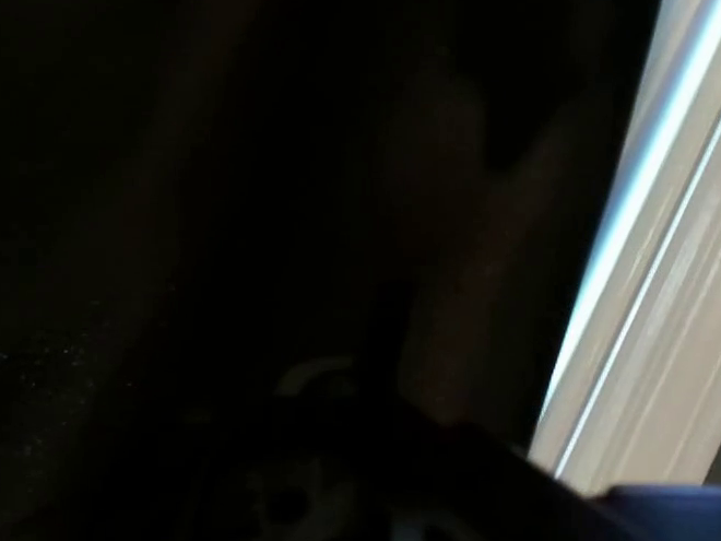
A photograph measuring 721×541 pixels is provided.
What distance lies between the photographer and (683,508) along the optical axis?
0.091 m

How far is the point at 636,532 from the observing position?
0.257 ft

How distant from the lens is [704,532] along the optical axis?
3.39 inches

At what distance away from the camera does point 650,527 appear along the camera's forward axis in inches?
3.39

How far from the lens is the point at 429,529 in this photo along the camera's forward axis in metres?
0.093
